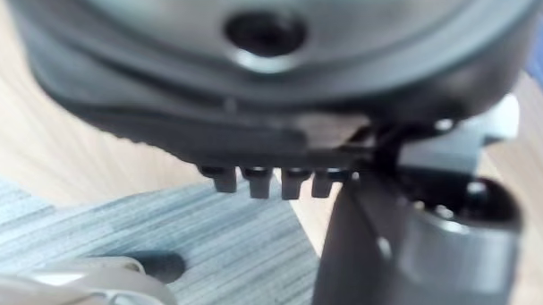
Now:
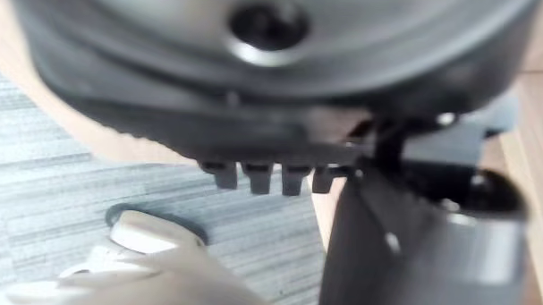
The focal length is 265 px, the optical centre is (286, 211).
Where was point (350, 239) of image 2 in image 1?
on the gripper
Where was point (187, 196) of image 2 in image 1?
[156, 224]
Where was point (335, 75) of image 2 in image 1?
moved
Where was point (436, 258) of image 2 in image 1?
moved
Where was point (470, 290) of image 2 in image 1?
moved
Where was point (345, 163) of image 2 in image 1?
on the gripper
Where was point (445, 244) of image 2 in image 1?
moved
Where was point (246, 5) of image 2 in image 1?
moved
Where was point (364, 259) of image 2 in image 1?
on the gripper
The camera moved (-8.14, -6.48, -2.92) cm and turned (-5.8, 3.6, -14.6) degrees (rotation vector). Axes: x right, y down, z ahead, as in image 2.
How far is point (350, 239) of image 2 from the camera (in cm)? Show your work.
Same point in image 1: it moves with the camera, so can't triangulate
Estimated depth ≈ 5.7 cm
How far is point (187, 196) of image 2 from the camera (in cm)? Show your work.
Same point in image 1: (156, 224)
Lens distortion: small
Corrected for the turn = (156, 224) rotated by (5.8, -3.6, 14.6) degrees = (138, 161)
Parallax in x = 138 - 187 = -49 px
Pixels from centre = 138 - 286 = -148 px
Depth = (focal length × move right - pixels from centre × move ahead) / parallax = (265 × (-8.14) - (-148) × (-2.92)) / (-49) = (-2157.1 - 432.16) / (-49) = -2589.26 / (-49) = 52.8 cm
